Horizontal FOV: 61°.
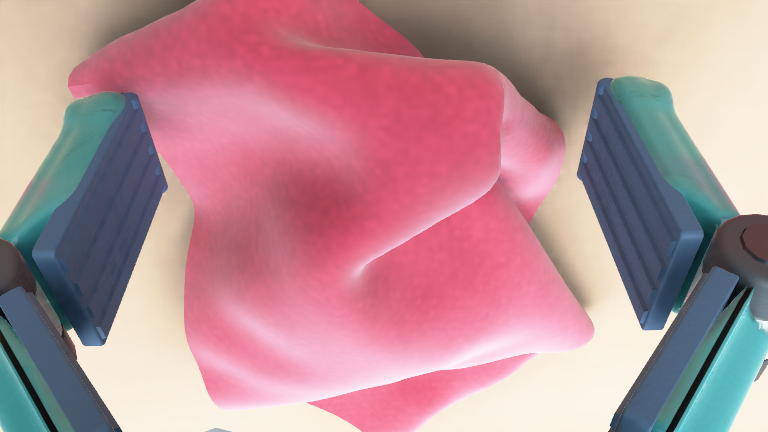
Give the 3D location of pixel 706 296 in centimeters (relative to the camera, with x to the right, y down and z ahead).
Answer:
(4.3, 1.1, 8.8)

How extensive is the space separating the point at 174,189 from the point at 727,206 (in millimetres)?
125

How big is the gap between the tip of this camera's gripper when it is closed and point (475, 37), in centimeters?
3.2

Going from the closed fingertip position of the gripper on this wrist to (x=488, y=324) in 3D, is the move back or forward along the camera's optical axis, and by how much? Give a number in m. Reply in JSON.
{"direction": "forward", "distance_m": 0.031}

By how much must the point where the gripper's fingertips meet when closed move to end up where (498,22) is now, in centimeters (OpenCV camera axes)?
(2.7, -2.5, 0.2)

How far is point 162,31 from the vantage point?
0.120 m

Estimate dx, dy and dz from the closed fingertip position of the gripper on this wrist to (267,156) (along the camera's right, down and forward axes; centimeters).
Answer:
(-2.2, 0.3, 0.4)

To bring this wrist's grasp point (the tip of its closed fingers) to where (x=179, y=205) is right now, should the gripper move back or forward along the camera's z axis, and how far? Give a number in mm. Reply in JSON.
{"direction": "forward", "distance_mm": 35}

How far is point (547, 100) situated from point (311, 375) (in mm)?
89

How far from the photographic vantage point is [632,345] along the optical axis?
8.53 inches

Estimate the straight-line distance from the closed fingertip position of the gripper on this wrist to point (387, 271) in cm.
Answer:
3.0

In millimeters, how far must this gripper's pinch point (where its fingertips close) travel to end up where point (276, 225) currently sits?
26

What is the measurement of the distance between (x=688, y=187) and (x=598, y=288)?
9.8 centimetres

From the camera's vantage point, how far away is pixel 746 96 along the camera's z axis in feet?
0.498

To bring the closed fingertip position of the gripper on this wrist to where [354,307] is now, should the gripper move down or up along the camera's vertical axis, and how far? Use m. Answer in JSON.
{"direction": "down", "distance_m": 0.035}

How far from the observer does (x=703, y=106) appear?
0.153 metres

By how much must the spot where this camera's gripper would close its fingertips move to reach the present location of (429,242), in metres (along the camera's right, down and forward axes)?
(0.013, 0.022, 0.016)

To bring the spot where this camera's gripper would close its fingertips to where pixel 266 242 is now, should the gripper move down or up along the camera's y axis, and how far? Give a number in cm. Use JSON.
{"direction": "down", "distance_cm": 2.1}

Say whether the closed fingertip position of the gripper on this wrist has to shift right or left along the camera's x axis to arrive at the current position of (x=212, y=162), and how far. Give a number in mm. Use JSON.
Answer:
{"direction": "left", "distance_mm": 37}

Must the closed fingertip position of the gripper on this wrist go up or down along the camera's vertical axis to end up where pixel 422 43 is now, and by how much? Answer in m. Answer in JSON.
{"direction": "up", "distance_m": 0.021}
